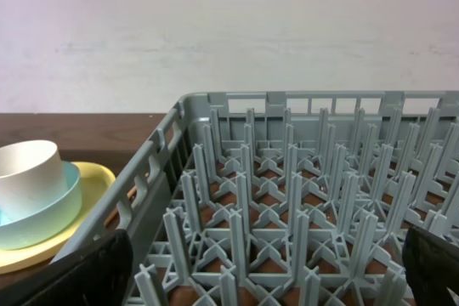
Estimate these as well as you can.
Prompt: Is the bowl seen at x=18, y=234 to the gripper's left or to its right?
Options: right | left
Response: left

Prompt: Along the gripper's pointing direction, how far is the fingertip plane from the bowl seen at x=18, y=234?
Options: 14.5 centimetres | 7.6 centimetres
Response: 14.5 centimetres

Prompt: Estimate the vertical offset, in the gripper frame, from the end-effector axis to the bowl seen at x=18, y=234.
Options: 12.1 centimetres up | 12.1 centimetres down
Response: 12.1 centimetres down

